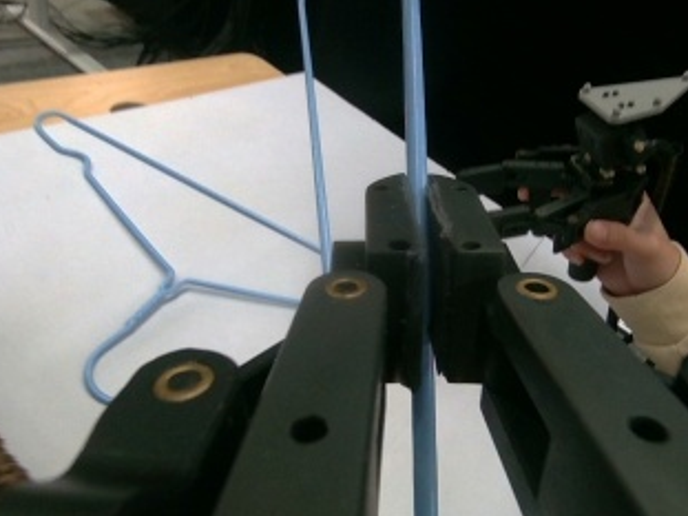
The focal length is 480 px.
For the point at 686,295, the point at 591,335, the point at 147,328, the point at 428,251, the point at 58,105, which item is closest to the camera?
the point at 591,335

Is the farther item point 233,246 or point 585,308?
point 233,246

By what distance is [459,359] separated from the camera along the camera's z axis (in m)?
0.090

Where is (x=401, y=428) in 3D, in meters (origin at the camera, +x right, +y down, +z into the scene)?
(0.040, 0.116, 0.324)

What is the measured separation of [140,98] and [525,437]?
567mm

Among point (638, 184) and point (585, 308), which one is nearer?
point (585, 308)

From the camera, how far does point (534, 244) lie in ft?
1.763

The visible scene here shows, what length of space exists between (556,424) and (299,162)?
18.80 inches

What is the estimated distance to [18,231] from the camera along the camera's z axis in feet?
1.128

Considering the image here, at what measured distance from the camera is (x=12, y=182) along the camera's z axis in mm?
373

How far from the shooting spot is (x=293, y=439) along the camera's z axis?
53mm

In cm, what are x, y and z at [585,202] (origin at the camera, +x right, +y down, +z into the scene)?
(17.4, -4.0, 33.3)

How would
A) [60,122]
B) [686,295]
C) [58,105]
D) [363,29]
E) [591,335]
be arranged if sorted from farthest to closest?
[363,29]
[58,105]
[60,122]
[686,295]
[591,335]

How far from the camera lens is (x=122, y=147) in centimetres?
44.1

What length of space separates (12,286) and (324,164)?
306mm

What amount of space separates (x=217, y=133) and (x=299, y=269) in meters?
0.193

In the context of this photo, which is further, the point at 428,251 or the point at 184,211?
the point at 184,211

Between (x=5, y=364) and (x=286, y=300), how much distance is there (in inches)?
6.76

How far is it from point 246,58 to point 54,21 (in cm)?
153.8

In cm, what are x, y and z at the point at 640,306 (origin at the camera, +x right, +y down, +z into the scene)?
(23.7, 3.9, 36.3)

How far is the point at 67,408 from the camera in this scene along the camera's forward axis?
272 mm

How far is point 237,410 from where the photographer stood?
0.212 feet

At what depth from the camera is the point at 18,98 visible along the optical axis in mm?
476
